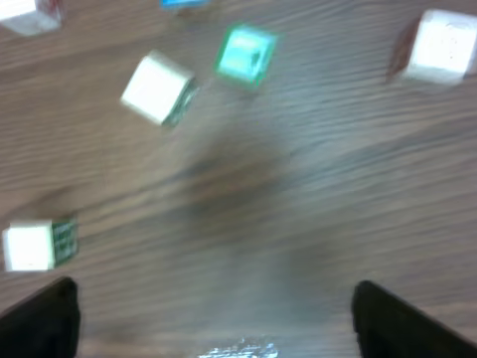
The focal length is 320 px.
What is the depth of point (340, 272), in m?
0.22
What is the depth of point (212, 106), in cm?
22.0
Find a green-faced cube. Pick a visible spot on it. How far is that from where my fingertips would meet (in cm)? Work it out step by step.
Where the fingertips would meet: at (223, 296), depth ~ 9.5 cm
Green-faced cube: at (40, 242), depth ~ 21.0 cm
Ahead = object depth - fingertip depth = 21.0 - 9.5 = 11.5 cm
Right of the fingertips ~ -12.0 cm
Down from the fingertips ~ 0.7 cm
Distance = sqrt(ahead**2 + right**2 + down**2) = sqrt(11.5**2 + (-12.0)**2 + 0.7**2) = 16.6 cm
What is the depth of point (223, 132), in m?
0.22
